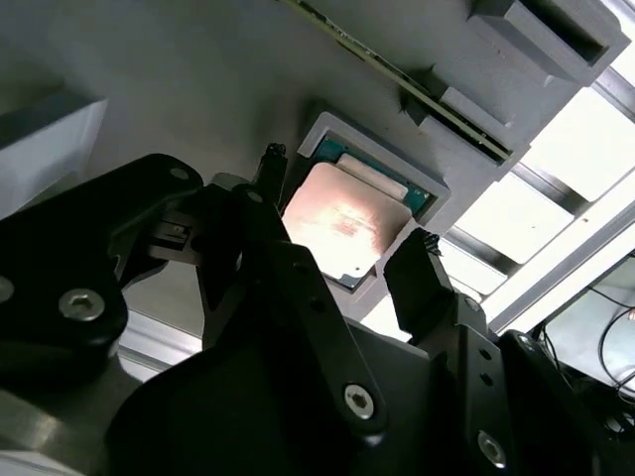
[request] Is the camera closer to the spot at pixel <148, 297> than to the spot at pixel <172, 136>? (yes/no)
[reply] No.
[request] the depth at the spot at pixel <298, 197> in inches? No need to be exact. Reply in plain English.
[reply] Around 6 inches.
[request] So how far away from us is the spot at pixel <634, 155> in this picture in inches? No need to be exact. Reply in plain English.
[reply] It's 6 inches away.
[request] The spot at pixel <463, 178> or the spot at pixel <577, 412>, farther from camera? Reply in plain English.
[reply] That's the spot at pixel <463, 178>.
[request] the depth at the spot at pixel <408, 244> in inches? No need to be exact. Reply in plain English.
[reply] The camera is 6 inches from the spot at pixel <408, 244>.
